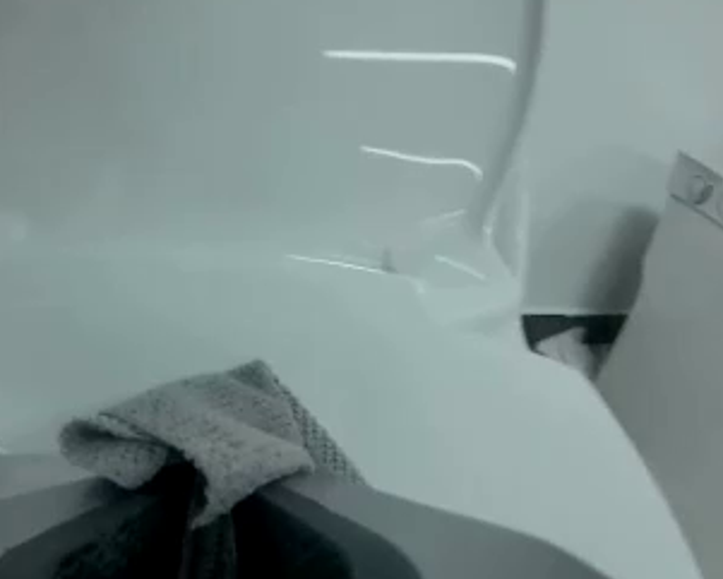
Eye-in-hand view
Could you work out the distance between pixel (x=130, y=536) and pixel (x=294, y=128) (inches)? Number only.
7
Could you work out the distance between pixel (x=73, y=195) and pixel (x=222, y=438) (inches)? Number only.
6
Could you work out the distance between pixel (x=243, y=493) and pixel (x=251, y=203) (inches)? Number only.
5
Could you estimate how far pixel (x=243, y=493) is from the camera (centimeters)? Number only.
8
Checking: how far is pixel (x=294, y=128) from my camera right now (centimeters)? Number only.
17
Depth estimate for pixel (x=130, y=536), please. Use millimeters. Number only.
58
